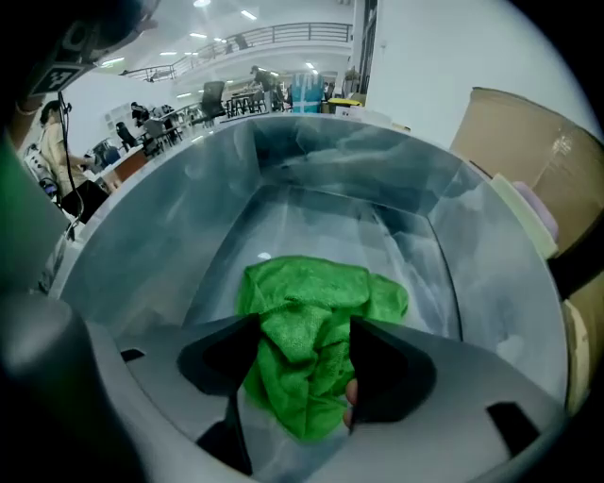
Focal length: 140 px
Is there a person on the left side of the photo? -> Yes, a person can be seen on the left side.
Need the farther of the spot at [404, 241] and the green towel seen at [316, 283] from the camera. -> the spot at [404, 241]
please estimate depth for the spot at [258, 176] -> 233 mm
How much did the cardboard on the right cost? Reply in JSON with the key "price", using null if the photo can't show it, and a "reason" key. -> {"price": null, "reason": "The photo doesn't show what the cardboard cost."}
Can you tell how far the spot at [224, 266] is from the camera? -> 156 mm
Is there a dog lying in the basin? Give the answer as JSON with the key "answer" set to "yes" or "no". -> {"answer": "no"}
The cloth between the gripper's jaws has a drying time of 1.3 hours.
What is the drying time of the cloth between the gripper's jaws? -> 1.3 hours
